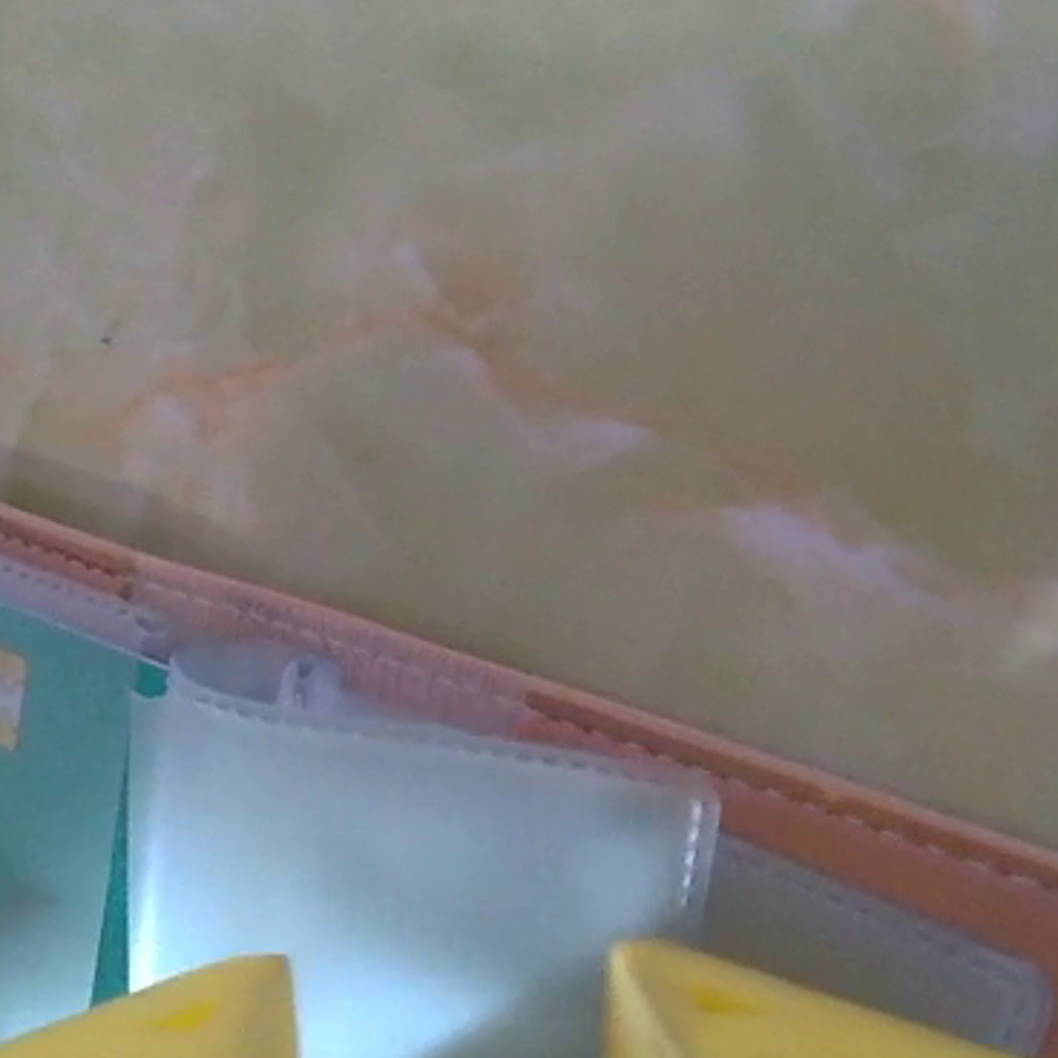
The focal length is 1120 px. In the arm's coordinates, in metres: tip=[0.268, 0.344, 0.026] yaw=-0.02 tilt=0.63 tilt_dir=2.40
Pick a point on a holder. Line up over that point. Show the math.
Holder: pixel (884, 863)
Going straight down, the gripper lands at: (475, 981)
Gap right in the image ≈ 0.033 m
Gap up in the image ≈ 0.012 m
Image right, in the arm's axes = (cos(yaw), sin(yaw)) = (cos(-0.02), sin(-0.02)) = (1.000, -0.020)
Image up, in the arm's axes = (-sin(yaw), cos(yaw)) = (0.020, 1.000)
Move = gap right × image right + gap up × image up = 0.033 × (1.000, -0.020) + 0.012 × (0.020, 1.000) = (0.033, 0.011) m
Goal = tip + move = (0.268, 0.344) + (0.033, 0.011) = (0.301, 0.355) m
Length of the move = √(0.033² + 0.011²) = 0.035 m
Lined up to begin with (within 0.02 m)? 0.035 ≥ 0.02, so no
